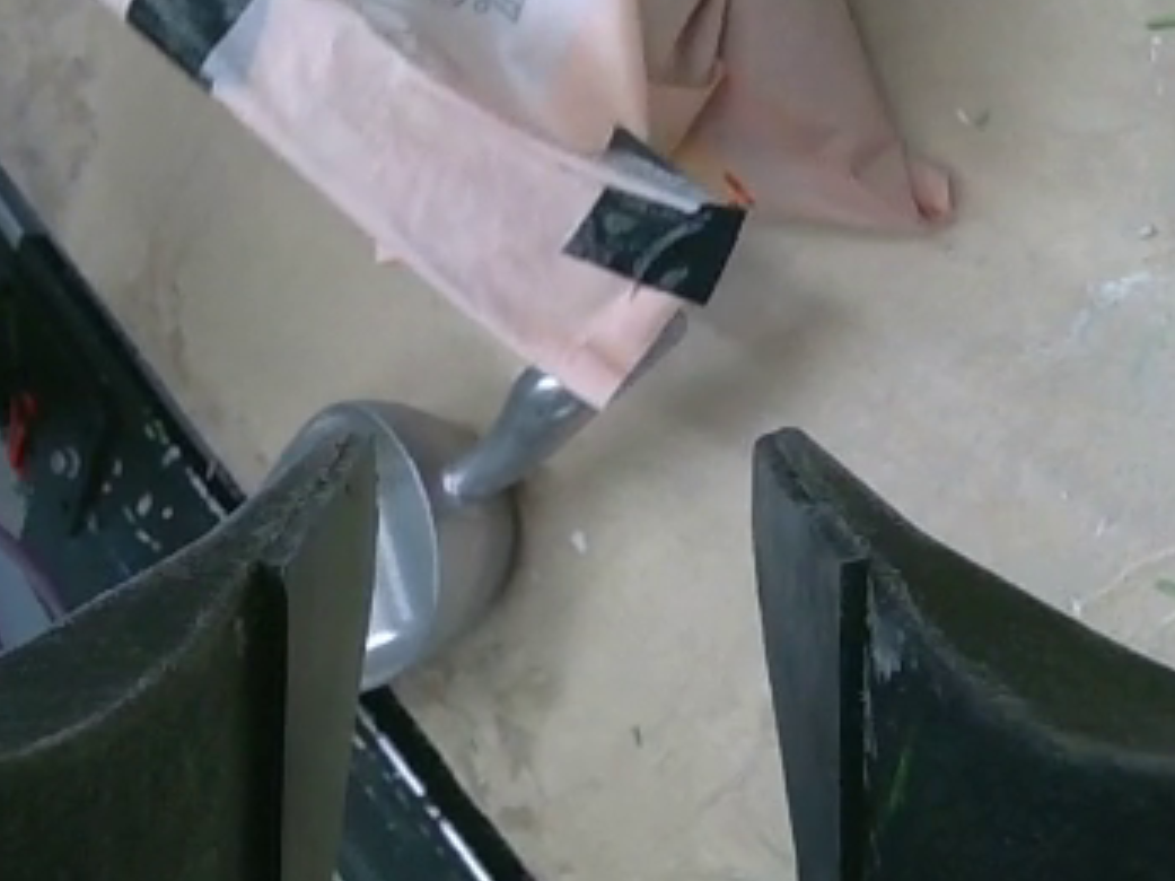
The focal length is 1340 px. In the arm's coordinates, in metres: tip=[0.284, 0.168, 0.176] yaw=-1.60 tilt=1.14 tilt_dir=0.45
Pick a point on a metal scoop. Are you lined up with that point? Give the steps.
Metal scoop: at (452, 537)
Going straight down, the gripper lands at: (1147, 412)
Error right in the picture ≈ -0.173 m
Error up in the picture ≈ -0.037 m
Picture right, in the arm's axes = (cos(yaw), sin(yaw)) = (cos(-1.60), sin(-1.60)) = (-0.029, -1.000)
Picture up, in the arm's axes = (-sin(yaw), cos(yaw)) = (1.000, -0.029)
Move = error right × picture right + error up × picture up = -0.173 × (-0.029, -1.000) + (-0.037) × (1.000, -0.029) = (-0.032, 0.174) m
New position = tip + move = (0.284, 0.168) + (-0.032, 0.174) = (0.252, 0.342) m
Length of the move = √((-0.032)² + 0.174²) = 0.177 m
Lined up (within 0.02 m)? 0.177 ≥ 0.02, so no
